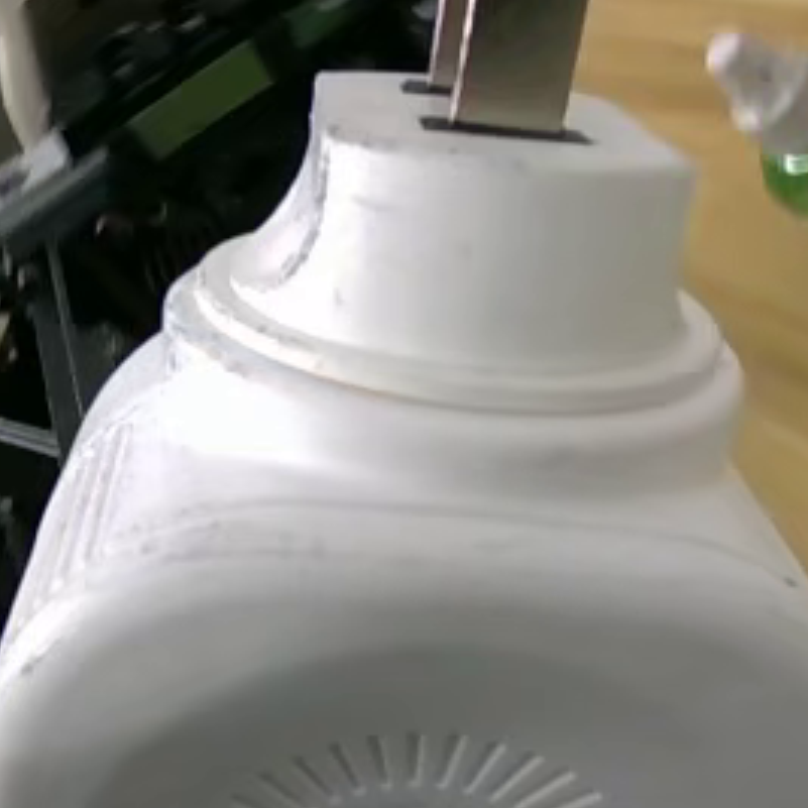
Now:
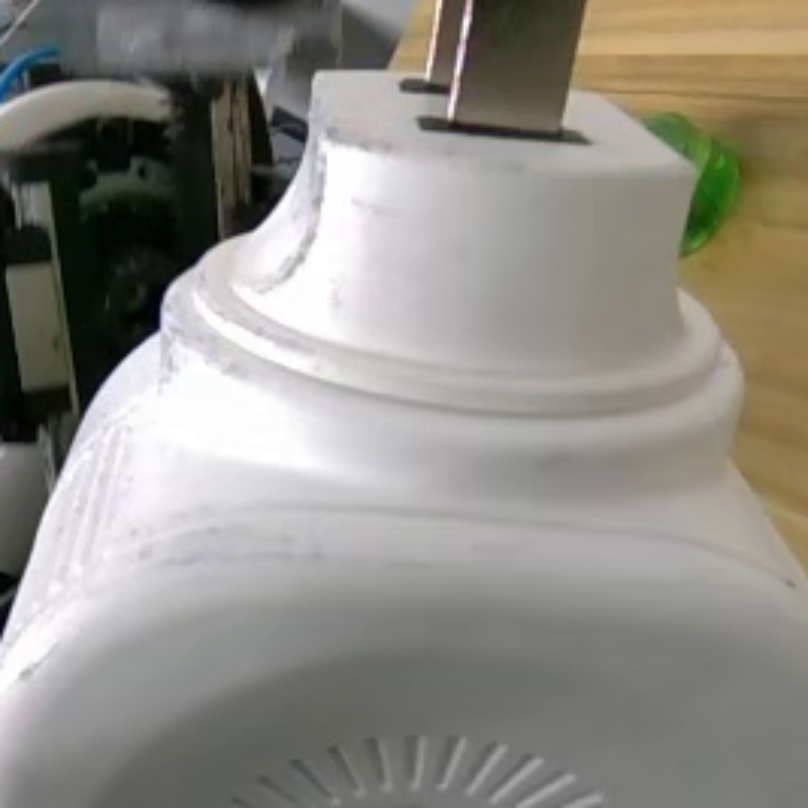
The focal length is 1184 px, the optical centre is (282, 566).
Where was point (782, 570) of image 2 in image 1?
on the gripper
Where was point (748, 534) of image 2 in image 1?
on the gripper
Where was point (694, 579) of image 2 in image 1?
on the gripper
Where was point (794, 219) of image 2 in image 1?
out of view
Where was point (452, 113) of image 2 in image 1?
on the gripper
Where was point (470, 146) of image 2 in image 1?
on the gripper
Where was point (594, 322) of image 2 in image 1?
on the gripper
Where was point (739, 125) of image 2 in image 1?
out of view
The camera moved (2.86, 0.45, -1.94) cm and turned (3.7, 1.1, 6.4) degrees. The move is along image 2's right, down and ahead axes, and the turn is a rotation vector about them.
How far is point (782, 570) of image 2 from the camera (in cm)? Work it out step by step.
Match in image 1: it moves with the camera, so can't triangulate
Depth ≈ 6.9 cm
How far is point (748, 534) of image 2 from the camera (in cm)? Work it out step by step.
Match in image 1: it moves with the camera, so can't triangulate
Depth ≈ 7.0 cm
